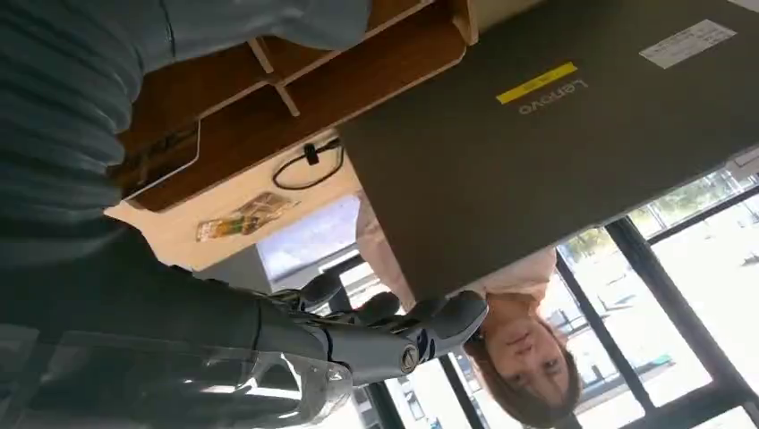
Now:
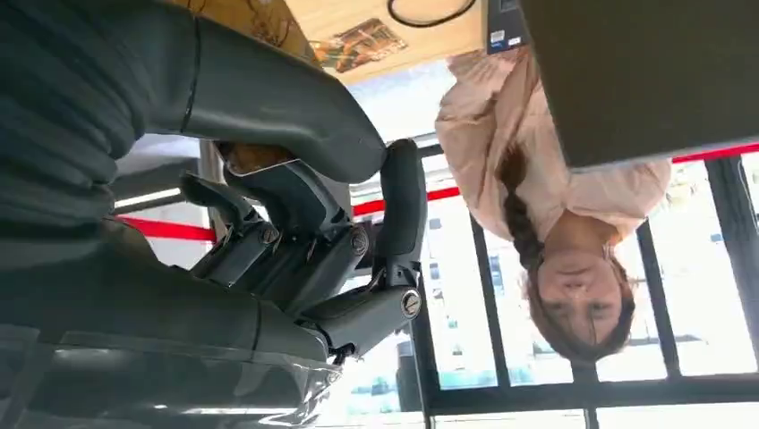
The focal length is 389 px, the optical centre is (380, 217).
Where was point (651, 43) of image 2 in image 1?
[449, 201]
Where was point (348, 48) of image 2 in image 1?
[248, 217]
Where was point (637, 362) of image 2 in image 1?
[615, 407]
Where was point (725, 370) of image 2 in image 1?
[688, 388]
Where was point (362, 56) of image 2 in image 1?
[262, 219]
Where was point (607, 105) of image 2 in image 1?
[431, 252]
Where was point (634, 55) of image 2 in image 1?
[440, 212]
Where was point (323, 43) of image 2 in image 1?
[225, 219]
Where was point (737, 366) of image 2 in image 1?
[695, 381]
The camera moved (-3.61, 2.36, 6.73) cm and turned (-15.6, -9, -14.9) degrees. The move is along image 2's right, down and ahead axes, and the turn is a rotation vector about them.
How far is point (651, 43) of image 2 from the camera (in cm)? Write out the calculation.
Same point in image 1: (449, 201)
Lens distortion: small
Without the rotation = (449, 201) rotated by (15.6, 9, 14.9) degrees = (535, 118)
Parallax in x = 535 - 651 = -116 px
Pixels from centre = 535 - 380 = 155 px
Depth = (focal length × move right - pixels from centre × move ahead) / parallax = (389 × (-3.61) - 155 × 6.73) / (-116) = (-1404.29 - 1043.15) / (-116) = -2447.44 / (-116) = 21.1 cm
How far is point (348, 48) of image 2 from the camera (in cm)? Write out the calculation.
Same point in image 1: (248, 217)
Lens distortion: small
Without the rotation = (248, 217) rotated by (15.6, 9, 14.9) degrees = (327, 85)
Parallax in y = 85 - 48 = 37 px
Pixels from centre = 85 - 217 = -132 px
Depth = (focal length × move down - pixels from centre × move ahead) / parallax = (389 × 2.36 - (-132) × 6.73) / 37 = (918.04 - (-888.36)) / 37 = 1806.4 / 37 = 48.8 cm
